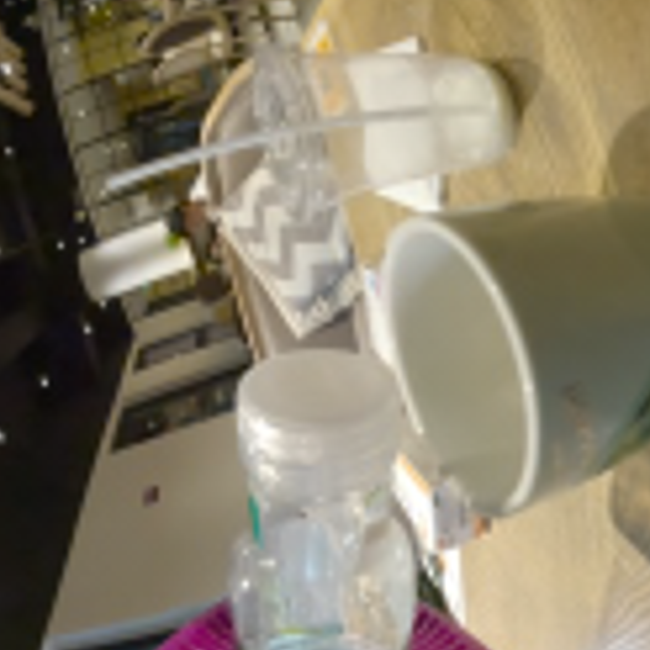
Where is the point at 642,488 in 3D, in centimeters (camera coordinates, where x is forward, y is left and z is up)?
(16.2, -14.4, -6.5)

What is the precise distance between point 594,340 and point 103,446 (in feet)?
14.166

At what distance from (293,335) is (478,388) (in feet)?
4.265

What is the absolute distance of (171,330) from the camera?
6.282m

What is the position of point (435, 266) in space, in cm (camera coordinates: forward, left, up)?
(14.6, -3.5, 2.0)

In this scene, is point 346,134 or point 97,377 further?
point 97,377

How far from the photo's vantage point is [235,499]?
2527 mm

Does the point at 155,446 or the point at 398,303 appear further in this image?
the point at 155,446

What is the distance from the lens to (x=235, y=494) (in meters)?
2.583

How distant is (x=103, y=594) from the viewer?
6.351 ft

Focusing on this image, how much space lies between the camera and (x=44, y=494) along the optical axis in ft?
9.834

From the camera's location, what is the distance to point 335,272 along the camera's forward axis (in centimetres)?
115.6

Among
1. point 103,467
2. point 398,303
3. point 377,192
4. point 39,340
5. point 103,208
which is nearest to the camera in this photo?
point 398,303

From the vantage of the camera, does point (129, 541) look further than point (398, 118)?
Yes

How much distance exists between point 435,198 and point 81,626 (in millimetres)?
2491

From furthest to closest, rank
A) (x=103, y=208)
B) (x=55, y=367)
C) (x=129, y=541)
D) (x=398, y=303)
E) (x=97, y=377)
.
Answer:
(x=103, y=208) → (x=97, y=377) → (x=55, y=367) → (x=129, y=541) → (x=398, y=303)

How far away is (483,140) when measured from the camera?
0.636 feet

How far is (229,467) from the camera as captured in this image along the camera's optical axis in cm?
289.4

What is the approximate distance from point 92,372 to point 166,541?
132.65 inches

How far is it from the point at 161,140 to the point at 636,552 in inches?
250.28

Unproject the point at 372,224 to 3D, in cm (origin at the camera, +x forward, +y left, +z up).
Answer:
(44.2, -4.5, 9.9)

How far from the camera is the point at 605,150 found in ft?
0.483

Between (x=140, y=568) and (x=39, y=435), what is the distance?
242.4 centimetres
